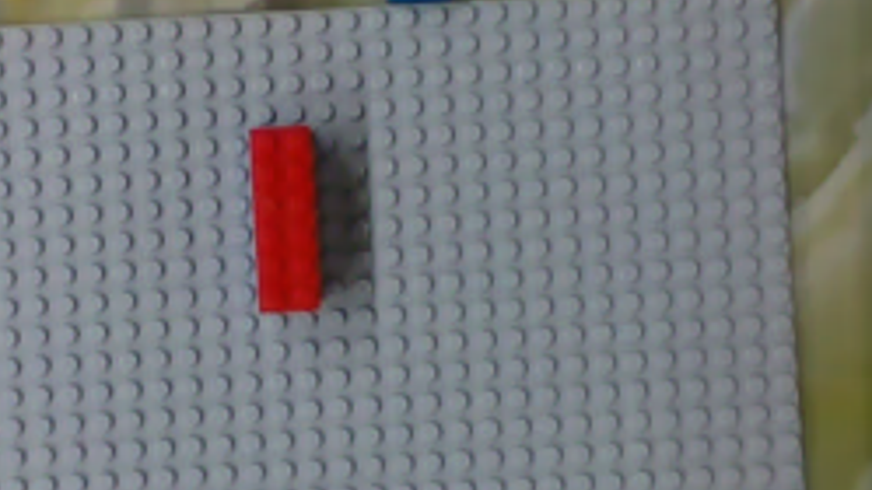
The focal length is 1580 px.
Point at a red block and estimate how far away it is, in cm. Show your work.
Pixel: (281, 155)
Endpoints: (280, 127), (290, 308)
Size in pixels = sqrt((290 - 280)**2 + (308 - 127)**2) = 181 px
Real size ~ 4.7 cm
Depth = focal length * real size / size in pixels = 1580 * 4.7 / 181 = 41.0 cm
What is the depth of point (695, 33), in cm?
42.5
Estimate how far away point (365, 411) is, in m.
0.421
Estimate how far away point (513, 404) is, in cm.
42.2
